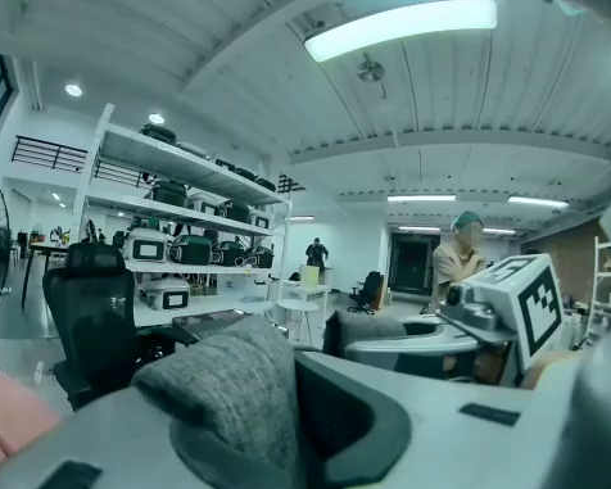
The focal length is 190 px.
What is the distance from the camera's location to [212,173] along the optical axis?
155.5cm

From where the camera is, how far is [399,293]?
5.98m

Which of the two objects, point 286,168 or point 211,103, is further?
point 286,168

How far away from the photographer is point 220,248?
176.5 centimetres

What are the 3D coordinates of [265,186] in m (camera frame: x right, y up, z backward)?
(-0.487, 0.715, -2.298)

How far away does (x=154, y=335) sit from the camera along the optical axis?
1238 mm

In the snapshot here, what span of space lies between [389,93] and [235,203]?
1.98 metres

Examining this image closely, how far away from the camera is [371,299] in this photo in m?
4.70

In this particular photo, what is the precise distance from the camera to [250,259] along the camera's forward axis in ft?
6.71

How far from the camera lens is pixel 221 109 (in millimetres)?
1949

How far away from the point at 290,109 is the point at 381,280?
13.919 feet

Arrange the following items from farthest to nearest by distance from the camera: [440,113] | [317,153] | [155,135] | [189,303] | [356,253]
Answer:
[356,253] → [317,153] → [440,113] → [189,303] → [155,135]

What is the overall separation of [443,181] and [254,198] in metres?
3.48

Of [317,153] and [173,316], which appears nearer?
[173,316]

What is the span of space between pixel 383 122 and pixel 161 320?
3.06m

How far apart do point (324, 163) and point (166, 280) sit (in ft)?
10.07

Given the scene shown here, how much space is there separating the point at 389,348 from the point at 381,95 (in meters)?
2.10

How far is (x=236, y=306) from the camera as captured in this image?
1827mm

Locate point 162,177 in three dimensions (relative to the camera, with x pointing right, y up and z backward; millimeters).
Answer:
(-1386, 682, -1563)

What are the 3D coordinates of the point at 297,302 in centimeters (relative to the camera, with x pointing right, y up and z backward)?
(-9.5, -70.0, -227.3)

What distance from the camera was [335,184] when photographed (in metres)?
4.26

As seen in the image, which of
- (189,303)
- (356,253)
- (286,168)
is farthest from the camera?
(356,253)

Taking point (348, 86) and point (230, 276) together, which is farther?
point (230, 276)
